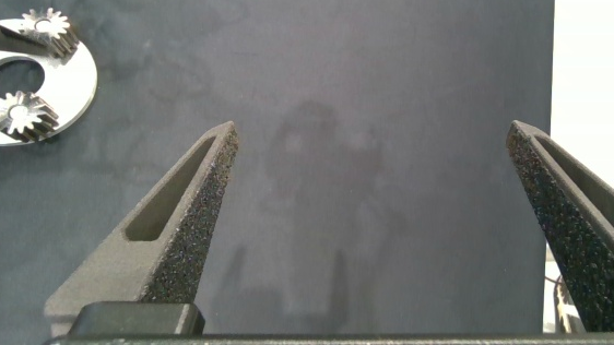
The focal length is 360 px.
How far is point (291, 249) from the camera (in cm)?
36.6
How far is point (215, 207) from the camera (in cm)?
10.5
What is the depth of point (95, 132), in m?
0.358
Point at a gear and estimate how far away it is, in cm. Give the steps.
Pixel: (24, 119)
Edge pixels: (15, 138), (37, 95)
Size in the image = √((37 - 15)² + (138 - 95)²) = 48 px
Physical size ≈ 4.3 cm
Depth = focal length × physical size / size in the image = 360 × 4.3 / 48 = 32.2 cm
